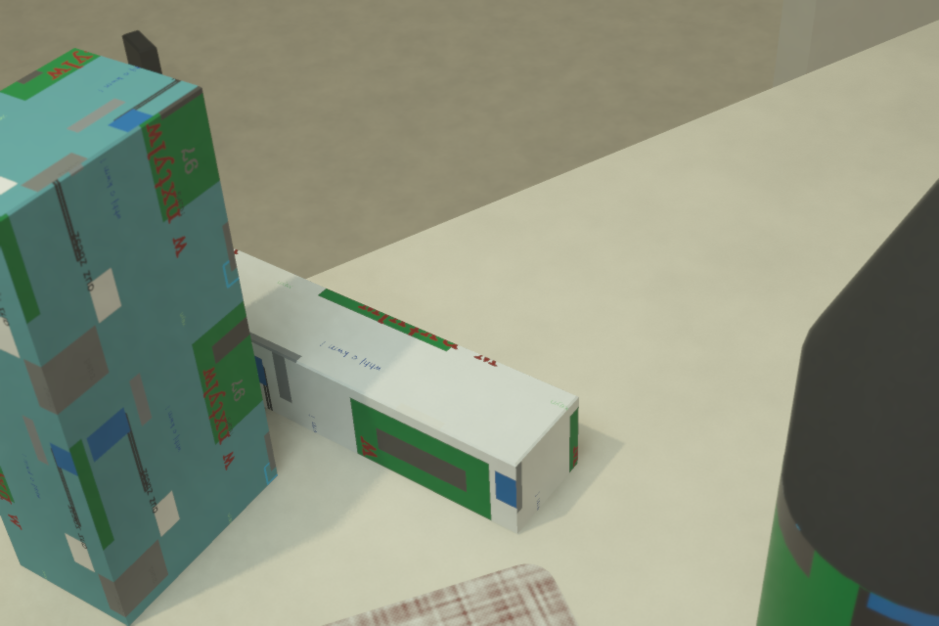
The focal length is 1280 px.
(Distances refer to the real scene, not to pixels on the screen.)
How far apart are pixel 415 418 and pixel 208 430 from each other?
7.8 centimetres

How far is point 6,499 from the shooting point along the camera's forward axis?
0.465 m

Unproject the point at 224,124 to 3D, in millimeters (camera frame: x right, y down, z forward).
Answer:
(-482, -371, 2527)

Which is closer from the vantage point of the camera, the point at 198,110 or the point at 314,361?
the point at 198,110

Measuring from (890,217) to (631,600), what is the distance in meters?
0.281

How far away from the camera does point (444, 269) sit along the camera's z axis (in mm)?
632

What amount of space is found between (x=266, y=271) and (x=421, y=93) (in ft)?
6.769

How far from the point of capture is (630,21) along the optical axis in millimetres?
2798

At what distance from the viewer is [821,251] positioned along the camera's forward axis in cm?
63.0

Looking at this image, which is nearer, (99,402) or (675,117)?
(99,402)

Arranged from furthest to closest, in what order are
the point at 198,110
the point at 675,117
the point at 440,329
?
the point at 675,117, the point at 440,329, the point at 198,110

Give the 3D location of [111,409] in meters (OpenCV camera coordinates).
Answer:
(-0.118, 0.032, 0.424)

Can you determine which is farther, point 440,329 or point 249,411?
point 440,329

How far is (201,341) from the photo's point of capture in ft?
1.493

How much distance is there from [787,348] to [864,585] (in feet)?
0.978

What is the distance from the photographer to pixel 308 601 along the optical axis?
47.8cm

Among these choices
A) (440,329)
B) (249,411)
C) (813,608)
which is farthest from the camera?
(440,329)

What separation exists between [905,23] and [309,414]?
167.2 centimetres

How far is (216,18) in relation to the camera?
9.483ft

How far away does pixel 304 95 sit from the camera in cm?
260.4

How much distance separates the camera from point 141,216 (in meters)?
0.407

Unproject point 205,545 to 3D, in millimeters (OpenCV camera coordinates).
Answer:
(-102, 90, 498)

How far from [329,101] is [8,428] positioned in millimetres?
2205
